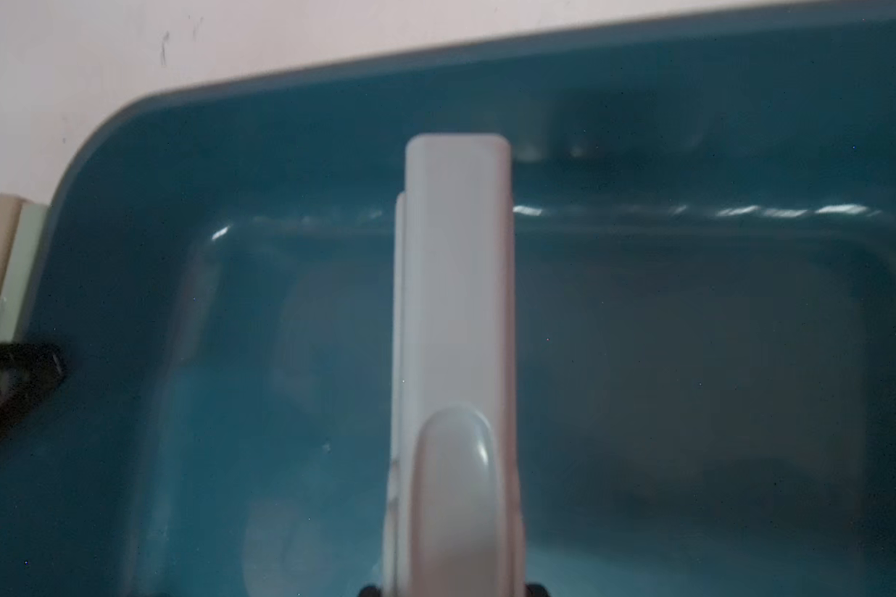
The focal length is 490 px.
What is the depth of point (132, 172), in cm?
20.9
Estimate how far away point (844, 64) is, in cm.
11.9
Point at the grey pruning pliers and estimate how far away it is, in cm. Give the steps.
Location: (453, 317)
Endpoints: (391, 453), (517, 453)
Apparent size = 517 - 391 = 126 px
Actual size ≈ 2.2 cm
Depth = focal length × actual size / apparent size = 490 × 2.2 / 126 = 8.6 cm
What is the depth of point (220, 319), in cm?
24.4
